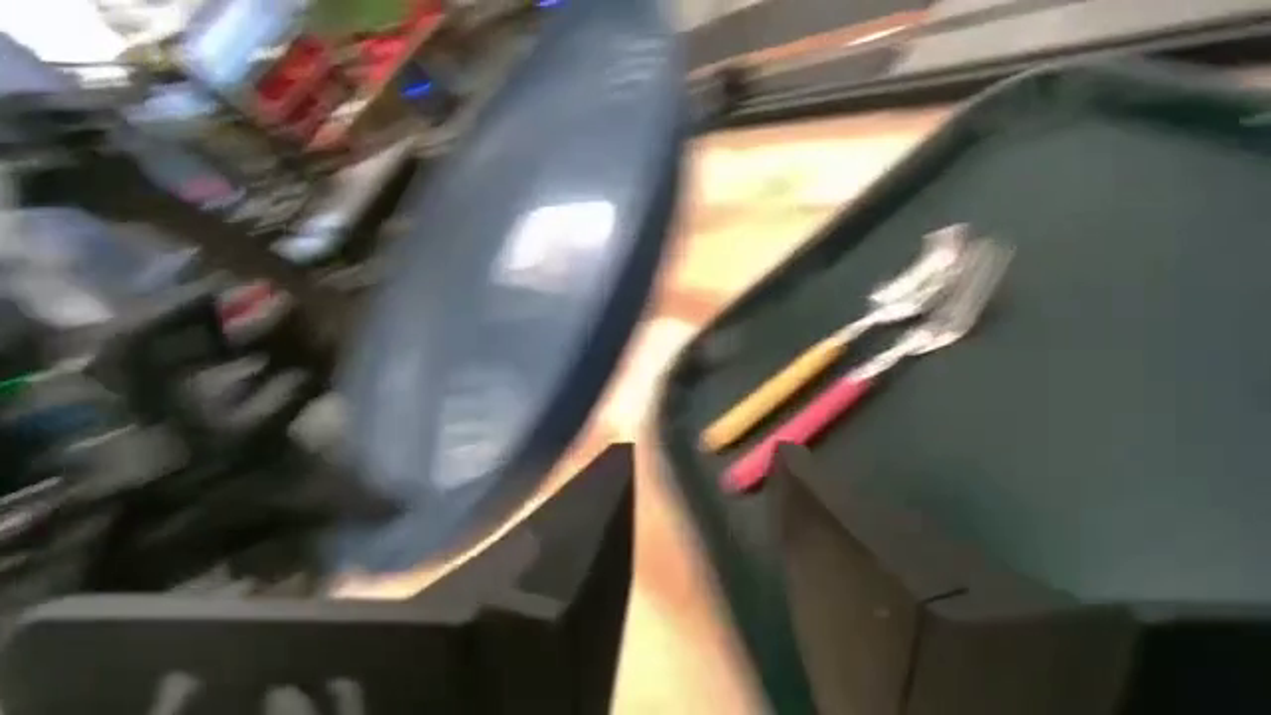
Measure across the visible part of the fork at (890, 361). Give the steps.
Actual span ~ 20.0 cm
Edges: (753, 487), (1012, 250)
Apparent span = sqrt((1012 - 753)**2 + (487 - 250)**2) = 351 px
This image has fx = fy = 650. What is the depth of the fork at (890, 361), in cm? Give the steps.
Depth = focal length * actual span / apparent span = 650 * 20.0 / 351 = 37.0 cm
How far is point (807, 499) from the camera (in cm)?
9.1
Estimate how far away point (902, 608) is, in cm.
6.6
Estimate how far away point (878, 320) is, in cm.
38.9
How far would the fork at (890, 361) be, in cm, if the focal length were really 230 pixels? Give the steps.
Depth = focal length * actual span / apparent span = 230 * 20.0 / 351 = 13.1 cm
